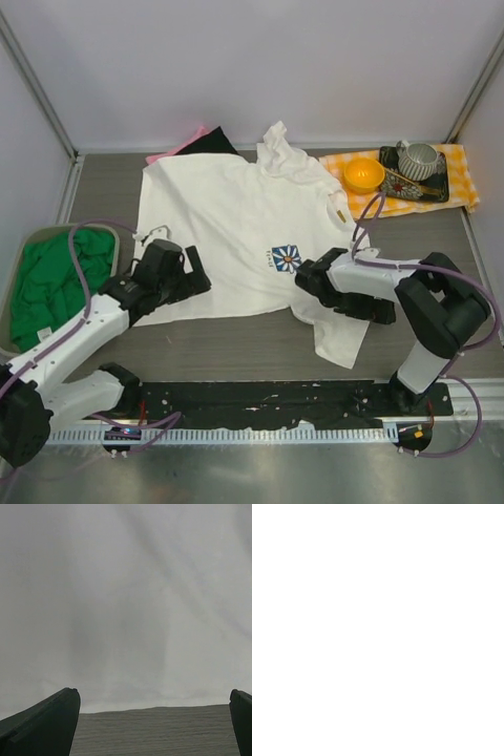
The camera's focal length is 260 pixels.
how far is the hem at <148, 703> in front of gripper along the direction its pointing 0.045 meters
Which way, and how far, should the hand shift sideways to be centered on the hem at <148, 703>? 0.008 meters left
